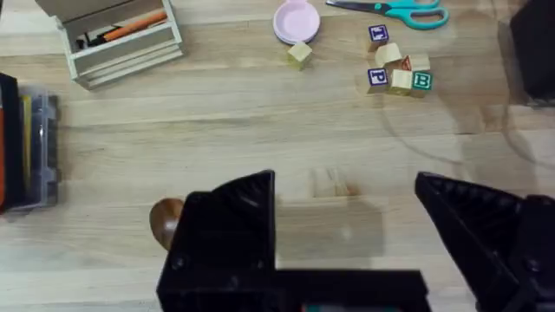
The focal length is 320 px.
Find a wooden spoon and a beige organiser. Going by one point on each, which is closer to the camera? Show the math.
Wooden spoon: pixel (165, 212), depth ≈ 47.2 cm
Beige organiser: pixel (102, 63), depth ≈ 55.0 cm
Depths: 47.2 < 55.0
Answer: wooden spoon
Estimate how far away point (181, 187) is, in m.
0.50
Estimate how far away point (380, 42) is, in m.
0.52
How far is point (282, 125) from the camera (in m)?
0.52
